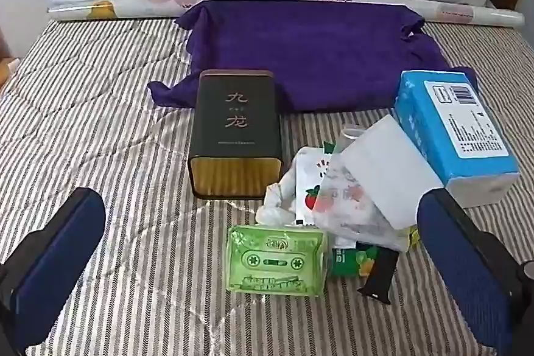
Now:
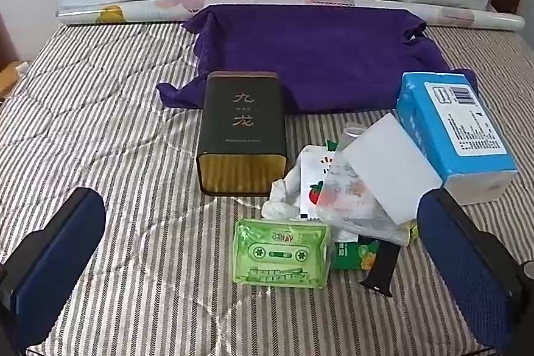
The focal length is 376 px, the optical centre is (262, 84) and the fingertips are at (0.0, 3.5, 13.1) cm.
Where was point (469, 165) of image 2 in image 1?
[470, 167]
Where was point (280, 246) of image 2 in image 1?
[275, 254]
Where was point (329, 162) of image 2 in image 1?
[326, 165]
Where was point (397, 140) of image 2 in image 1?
[396, 142]
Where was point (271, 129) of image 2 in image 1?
[266, 131]
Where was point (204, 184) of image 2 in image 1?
[197, 187]
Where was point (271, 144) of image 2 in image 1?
[265, 146]
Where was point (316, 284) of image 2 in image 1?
[313, 292]
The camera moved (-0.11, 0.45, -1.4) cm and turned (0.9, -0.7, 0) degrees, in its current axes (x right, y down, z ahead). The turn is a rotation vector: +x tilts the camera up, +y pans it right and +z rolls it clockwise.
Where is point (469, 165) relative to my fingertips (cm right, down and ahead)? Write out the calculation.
Same point in image 1: (470, 167)
Lens distortion: too large to triangulate
Depth ≈ 30.4 cm
Right of the camera ≈ 19.1 cm
Down from the camera ≈ 7.5 cm
From the fingertips = (right, down, depth) - fingertips = (19.1, 7.5, 30.4) - (0.0, 3.5, 13.1) = (19.1, 4.0, 17.3) cm
Between the fingers? no
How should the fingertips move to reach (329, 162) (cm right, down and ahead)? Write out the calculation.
Same point in image 1: (326, 165)
Lens distortion: small
With the camera's turn undone = (326, 165) rotated by (-0.9, 0.7, 0) degrees = (331, 171)
Disparity in y = 171 - 162 = 9 px, too small to triangulate
Depth ≈ 31.2 cm
Right of the camera ≈ 5.7 cm
Down from the camera ≈ 6.7 cm
From the fingertips = (right, down, depth) - fingertips = (5.7, 6.7, 31.2) - (0.0, 3.5, 13.1) = (5.7, 3.2, 18.1) cm
Between the fingers? no
